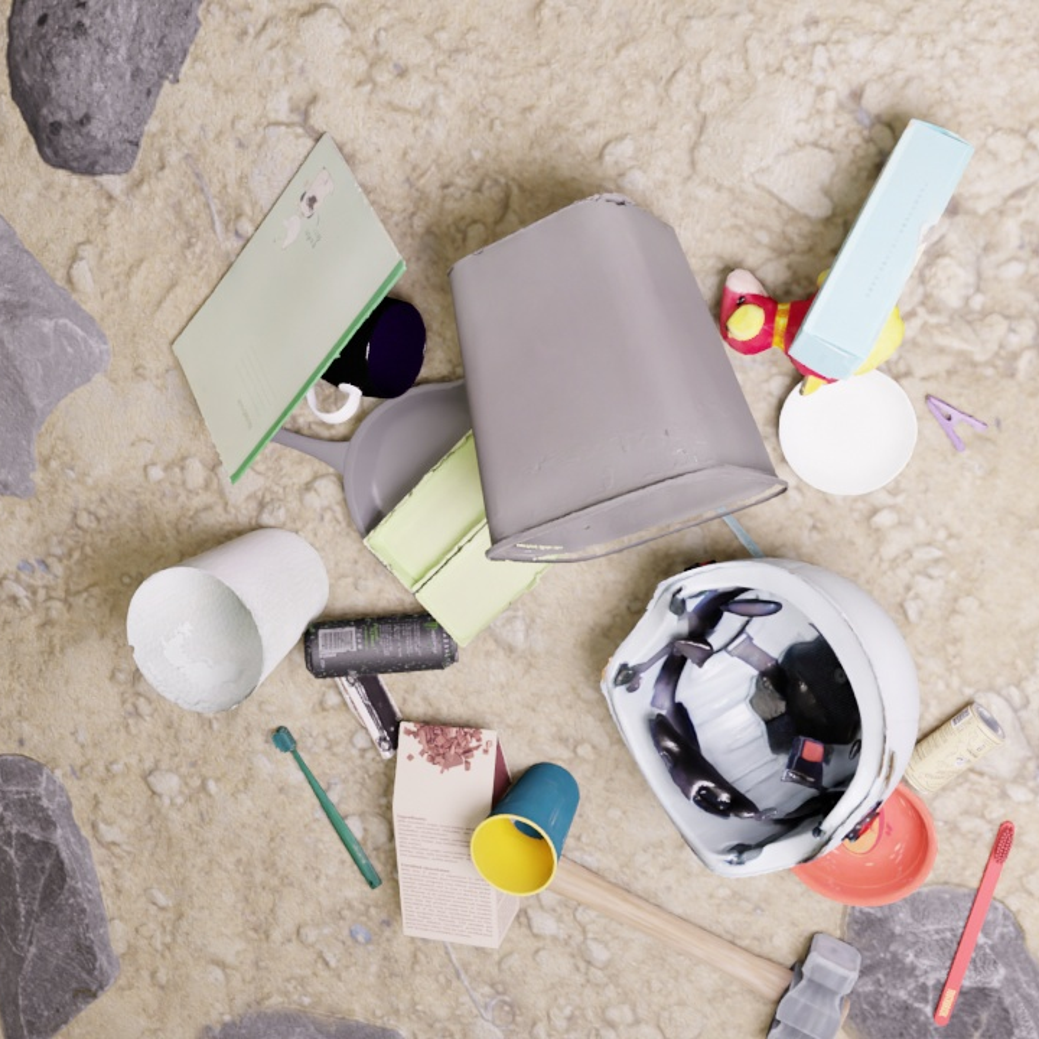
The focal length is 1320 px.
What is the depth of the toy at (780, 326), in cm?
100.8
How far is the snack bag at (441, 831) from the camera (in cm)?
124.5
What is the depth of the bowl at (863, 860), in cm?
112.9
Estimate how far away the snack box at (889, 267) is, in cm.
94.3
